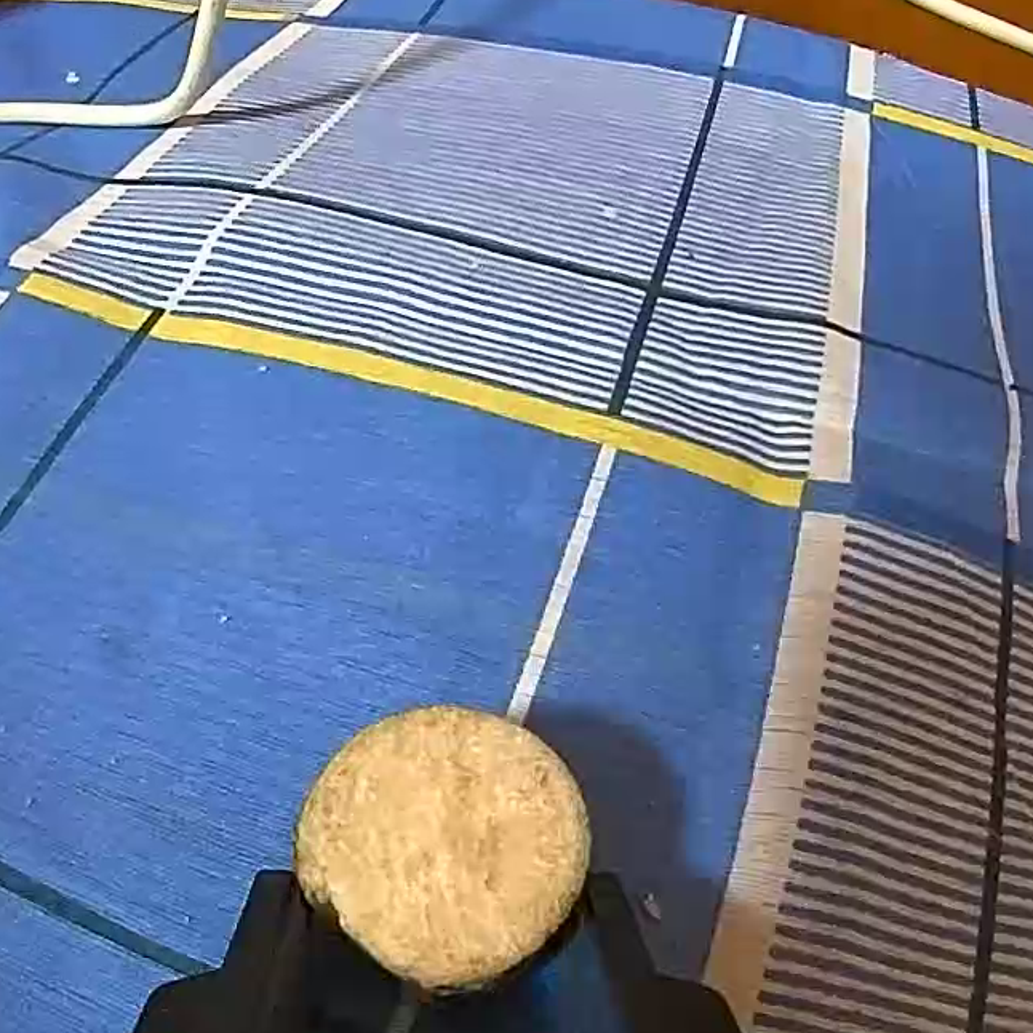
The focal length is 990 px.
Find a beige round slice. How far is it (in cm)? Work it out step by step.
Pixel: (442, 832)
Opposite edges: (348, 743), (549, 938)
Span in the image = √((549 − 348)² + (938 − 743)²) = 280 px
Physical span ≈ 3.2 cm
Depth = focal length × physical span ÷ span in the image = 990 × 3.2 ÷ 280 = 11.3 cm
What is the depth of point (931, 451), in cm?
16.8
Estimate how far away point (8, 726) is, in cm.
14.0
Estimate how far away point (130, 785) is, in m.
0.14
